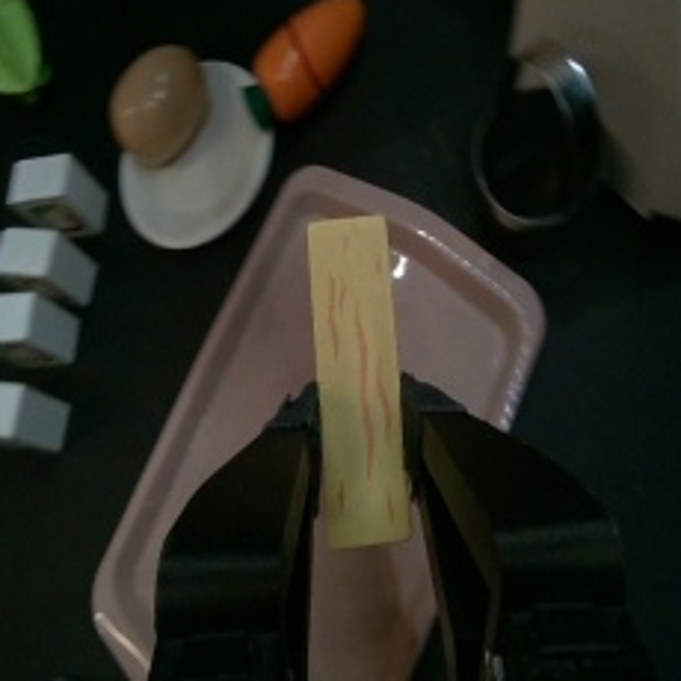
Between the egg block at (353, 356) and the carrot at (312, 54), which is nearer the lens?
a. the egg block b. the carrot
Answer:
a. the egg block
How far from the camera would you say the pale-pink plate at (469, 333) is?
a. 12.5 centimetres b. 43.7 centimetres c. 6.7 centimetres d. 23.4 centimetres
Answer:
d. 23.4 centimetres
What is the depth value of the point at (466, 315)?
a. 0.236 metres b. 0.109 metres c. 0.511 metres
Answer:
a. 0.236 metres
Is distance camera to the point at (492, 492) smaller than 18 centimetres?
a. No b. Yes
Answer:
b. Yes
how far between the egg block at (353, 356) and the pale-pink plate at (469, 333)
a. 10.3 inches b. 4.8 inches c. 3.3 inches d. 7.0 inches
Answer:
b. 4.8 inches
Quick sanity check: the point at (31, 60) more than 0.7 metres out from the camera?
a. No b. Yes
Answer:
a. No
